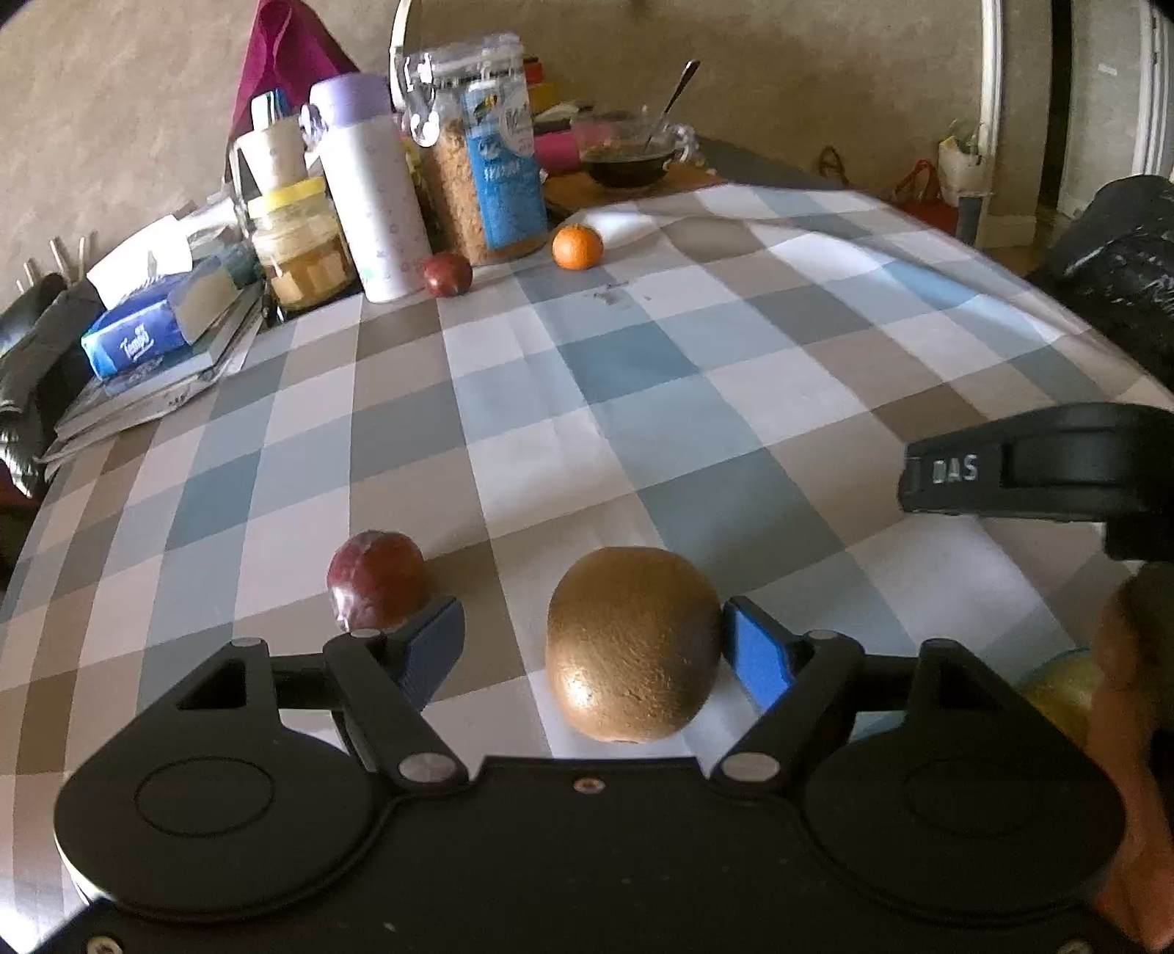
### How far do you reckon the blue label at column 499, row 137 is from the kiwi at column 633, row 621?
(A) 78 cm (B) 37 cm
(B) 37 cm

### Depth reading at the yellow-lidded jar?
(A) 5 cm (B) 19 cm (C) 39 cm (D) 10 cm
(C) 39 cm

### the kiwi at column 633, row 621, width
(A) 8 cm (B) 3 cm (C) 4 cm
(C) 4 cm

### Which sits closer to the camera, the small orange or the kiwi at column 633, row 621, in this frame?
(A) the kiwi (B) the small orange
(A) the kiwi

